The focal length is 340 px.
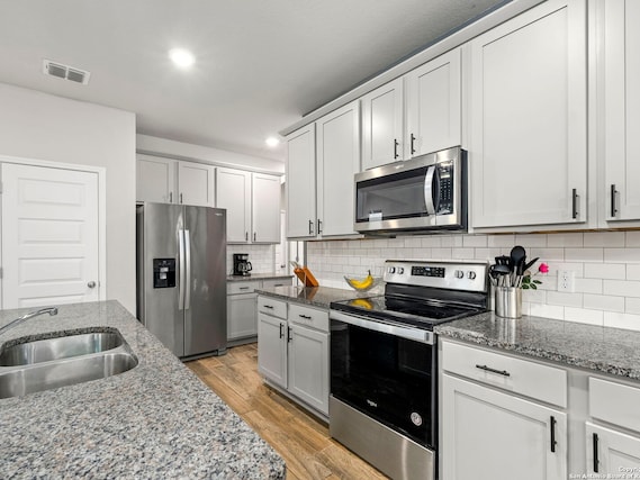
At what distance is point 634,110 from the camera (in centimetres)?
136

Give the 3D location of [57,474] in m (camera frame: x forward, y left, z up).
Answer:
(0.55, 0.44, -0.40)

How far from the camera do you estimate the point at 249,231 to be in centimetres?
469

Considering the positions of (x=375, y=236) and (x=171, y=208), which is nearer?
(x=375, y=236)

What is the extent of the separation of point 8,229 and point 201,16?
2.40 m

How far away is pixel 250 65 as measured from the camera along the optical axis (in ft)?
8.24

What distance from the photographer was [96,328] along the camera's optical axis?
1552mm

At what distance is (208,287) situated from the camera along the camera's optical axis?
3834 mm

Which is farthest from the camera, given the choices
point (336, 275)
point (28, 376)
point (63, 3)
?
point (336, 275)

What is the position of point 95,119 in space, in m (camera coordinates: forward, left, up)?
(3.12, 2.15, 1.15)

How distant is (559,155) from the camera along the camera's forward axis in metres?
1.55

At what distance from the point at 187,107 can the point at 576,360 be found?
343 centimetres

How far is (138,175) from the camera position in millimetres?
3792

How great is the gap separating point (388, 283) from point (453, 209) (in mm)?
825

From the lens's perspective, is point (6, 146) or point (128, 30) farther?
point (6, 146)

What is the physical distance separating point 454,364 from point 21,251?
341 cm

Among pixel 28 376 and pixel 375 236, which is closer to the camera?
pixel 28 376

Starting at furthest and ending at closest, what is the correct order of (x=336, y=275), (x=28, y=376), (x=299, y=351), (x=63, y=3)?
(x=336, y=275) > (x=299, y=351) > (x=63, y=3) > (x=28, y=376)

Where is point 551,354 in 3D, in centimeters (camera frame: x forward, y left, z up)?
(127, -85, -42)

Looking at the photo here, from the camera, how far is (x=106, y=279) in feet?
10.3

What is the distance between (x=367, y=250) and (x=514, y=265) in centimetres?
122

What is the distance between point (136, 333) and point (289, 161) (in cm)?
220

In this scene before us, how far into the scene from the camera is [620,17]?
1.39 m
